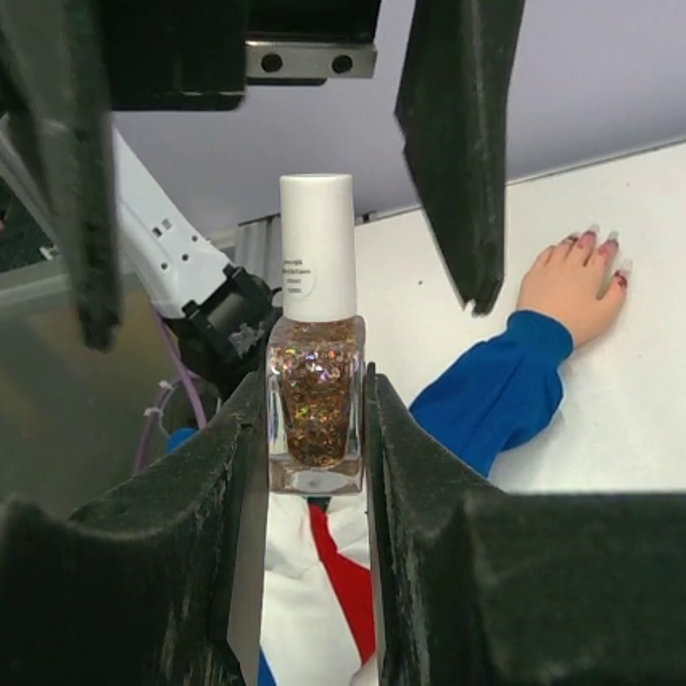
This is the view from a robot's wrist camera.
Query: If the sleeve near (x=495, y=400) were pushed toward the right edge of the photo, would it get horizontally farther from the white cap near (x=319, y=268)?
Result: Yes
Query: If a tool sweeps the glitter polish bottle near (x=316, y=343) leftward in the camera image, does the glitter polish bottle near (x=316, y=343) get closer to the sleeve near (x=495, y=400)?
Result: No
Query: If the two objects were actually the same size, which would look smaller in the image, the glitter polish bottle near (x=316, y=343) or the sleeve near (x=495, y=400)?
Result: The sleeve
